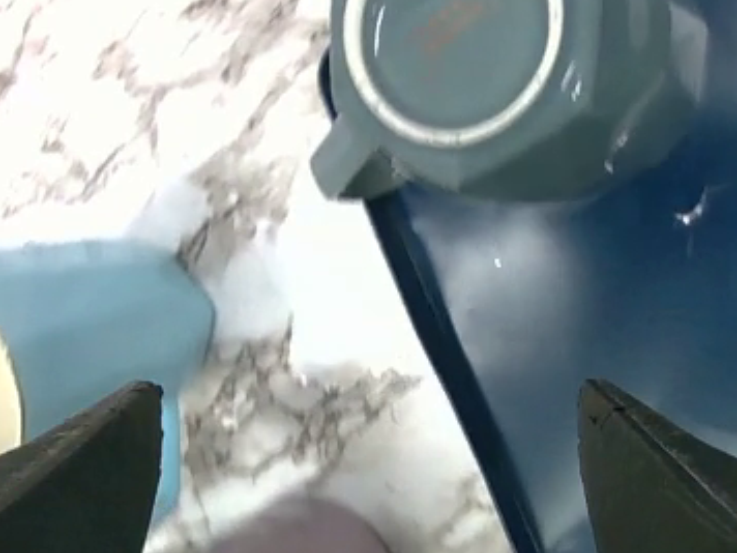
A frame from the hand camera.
Could you estimate how far the surface at column 410, row 355 is from the camera? Reply in plain English.
Estimated at 305 millimetres.
Can you tell if the surface at column 282, row 423 is more than 200 millimetres away from the camera? Write 1 for yes and 0 for no.
1
What distance separates the surface at column 456, row 247 from the camera? Reply in plain English.
I'd estimate 289 millimetres.
How far is the surface at column 96, row 193 from where the picture was taken? Reply in plain English.
The camera is 359 millimetres from the surface at column 96, row 193.
For the log: distance between the surface at column 148, row 226 and the surface at column 311, row 549? Reply in plain English.
roughly 151 millimetres
Quick one: the surface at column 30, row 214 or the surface at column 311, row 549, which is farther out from the camera? Reply in plain English.
Probably the surface at column 30, row 214.
